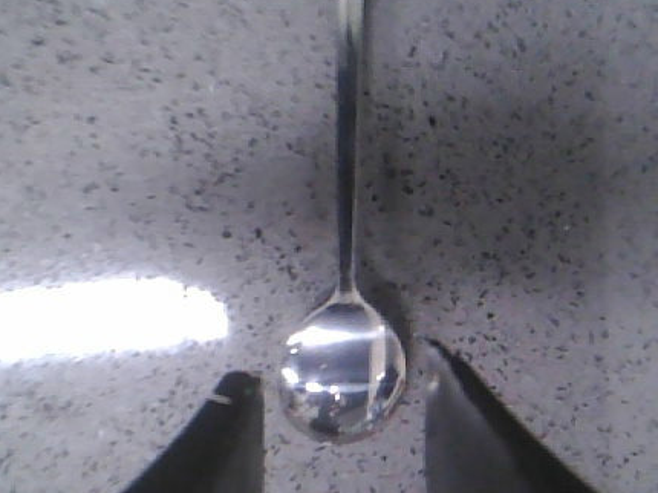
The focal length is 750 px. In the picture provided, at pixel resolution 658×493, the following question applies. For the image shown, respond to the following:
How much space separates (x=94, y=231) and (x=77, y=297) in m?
0.02

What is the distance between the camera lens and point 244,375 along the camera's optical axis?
0.11 meters

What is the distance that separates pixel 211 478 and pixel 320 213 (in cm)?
13.6

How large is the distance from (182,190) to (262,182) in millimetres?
22

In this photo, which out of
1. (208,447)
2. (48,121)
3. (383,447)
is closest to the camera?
(208,447)

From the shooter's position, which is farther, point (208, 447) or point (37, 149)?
point (37, 149)

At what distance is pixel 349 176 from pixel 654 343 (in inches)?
4.15

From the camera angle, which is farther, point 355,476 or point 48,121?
point 355,476

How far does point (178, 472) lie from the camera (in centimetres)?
8.4

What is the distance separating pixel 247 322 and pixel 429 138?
0.243ft

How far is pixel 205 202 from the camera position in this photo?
211 mm

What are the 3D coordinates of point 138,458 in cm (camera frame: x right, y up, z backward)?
(-5.5, -6.1, -22.1)

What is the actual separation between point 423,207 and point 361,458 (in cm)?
7.7

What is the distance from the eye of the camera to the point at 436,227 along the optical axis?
21.8cm

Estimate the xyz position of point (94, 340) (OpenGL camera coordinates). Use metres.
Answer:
(-0.066, -0.026, -0.214)

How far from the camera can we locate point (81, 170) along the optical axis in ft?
0.68

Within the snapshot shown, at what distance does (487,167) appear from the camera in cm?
21.6

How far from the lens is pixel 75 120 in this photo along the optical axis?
0.20m

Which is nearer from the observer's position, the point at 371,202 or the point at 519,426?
the point at 519,426

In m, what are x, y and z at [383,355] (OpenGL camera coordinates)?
(0.016, -0.032, -0.222)

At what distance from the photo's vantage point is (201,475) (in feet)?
0.27

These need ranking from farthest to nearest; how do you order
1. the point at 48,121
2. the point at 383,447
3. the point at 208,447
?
the point at 383,447
the point at 48,121
the point at 208,447

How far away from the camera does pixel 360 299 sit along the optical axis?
0.719 ft
